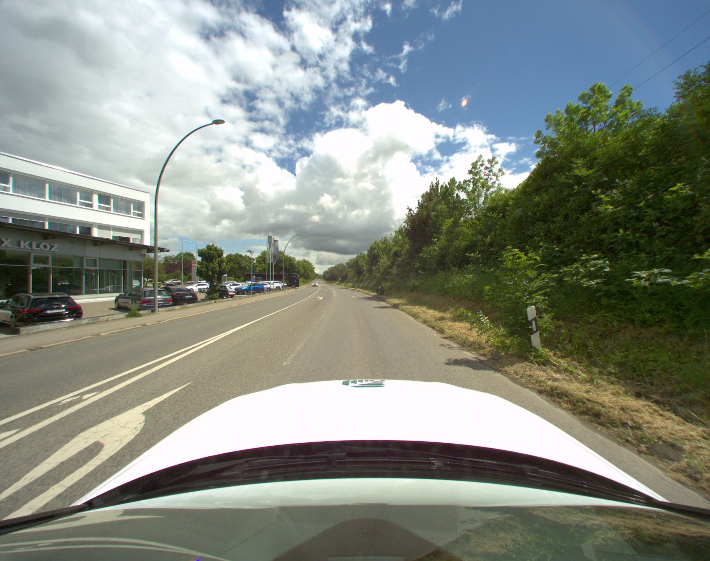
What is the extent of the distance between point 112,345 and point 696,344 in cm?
1144

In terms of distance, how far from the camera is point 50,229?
871 inches

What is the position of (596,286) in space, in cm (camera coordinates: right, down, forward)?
(426, 13, 478)

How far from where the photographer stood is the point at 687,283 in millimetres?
3249

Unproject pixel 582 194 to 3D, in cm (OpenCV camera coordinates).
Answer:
(608, -228, 725)

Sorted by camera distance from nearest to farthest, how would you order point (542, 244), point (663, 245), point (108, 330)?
point (663, 245) → point (542, 244) → point (108, 330)

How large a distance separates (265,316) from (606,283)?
11411mm

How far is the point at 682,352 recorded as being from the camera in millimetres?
3442

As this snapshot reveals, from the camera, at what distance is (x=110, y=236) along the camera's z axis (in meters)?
25.5

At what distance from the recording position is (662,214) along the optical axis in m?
4.92

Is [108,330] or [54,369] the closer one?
[54,369]

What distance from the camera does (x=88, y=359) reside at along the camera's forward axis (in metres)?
5.66

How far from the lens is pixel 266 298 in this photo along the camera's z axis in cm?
2630

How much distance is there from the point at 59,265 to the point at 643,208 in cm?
3254

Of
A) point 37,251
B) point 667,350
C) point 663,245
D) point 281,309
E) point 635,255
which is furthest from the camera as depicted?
point 37,251

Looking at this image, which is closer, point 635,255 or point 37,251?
point 635,255

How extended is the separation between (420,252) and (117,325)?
19860 millimetres

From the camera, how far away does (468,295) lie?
403 inches

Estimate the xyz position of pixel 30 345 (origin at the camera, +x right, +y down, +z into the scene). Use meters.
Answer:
(-8.46, 1.69, 6.83)

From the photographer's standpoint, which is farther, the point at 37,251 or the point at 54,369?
the point at 37,251

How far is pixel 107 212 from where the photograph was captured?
2502 cm

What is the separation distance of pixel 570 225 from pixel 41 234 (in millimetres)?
30891

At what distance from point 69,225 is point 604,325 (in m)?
35.2
